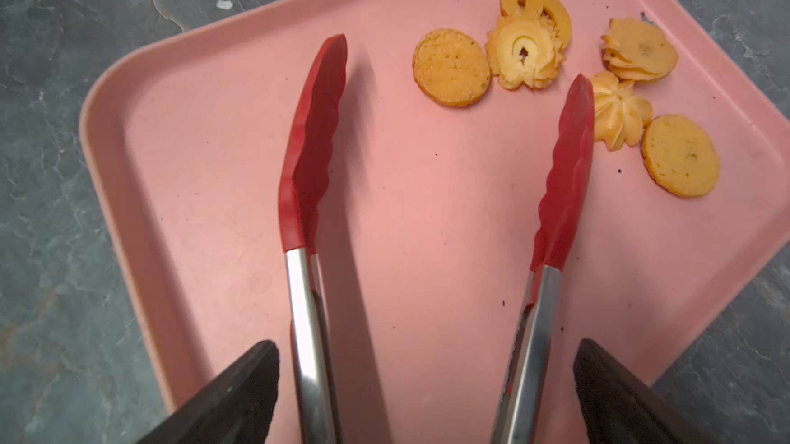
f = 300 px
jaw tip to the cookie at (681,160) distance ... 16.0 centimetres
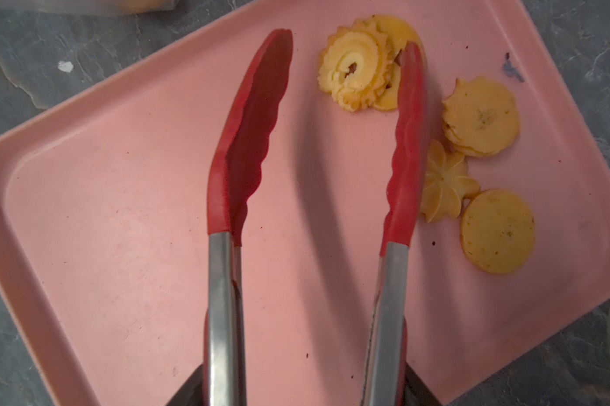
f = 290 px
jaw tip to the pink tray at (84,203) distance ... 14.6 centimetres
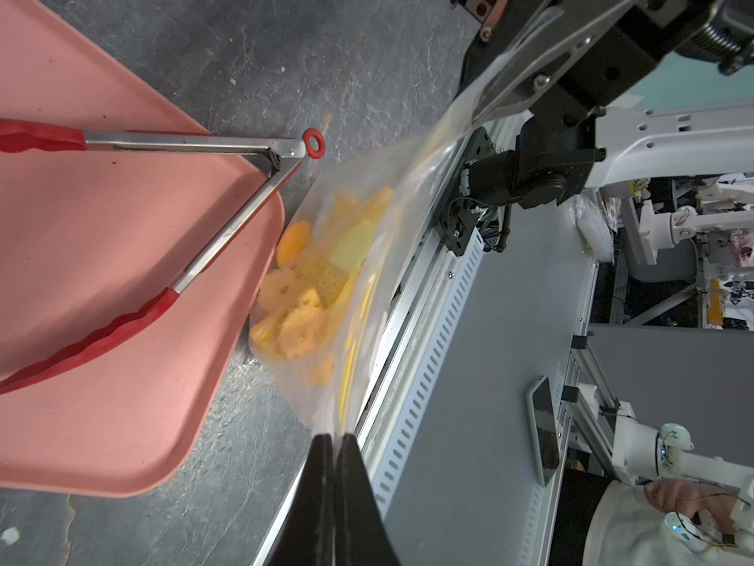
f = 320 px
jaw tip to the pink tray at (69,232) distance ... 19.3 centimetres
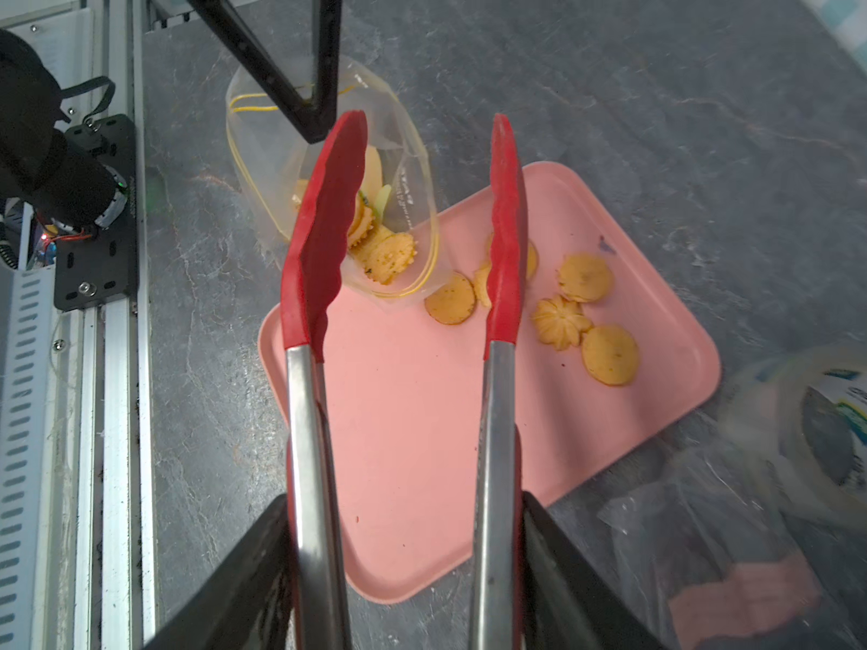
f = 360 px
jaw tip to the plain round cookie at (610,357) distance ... 23.9 centimetres
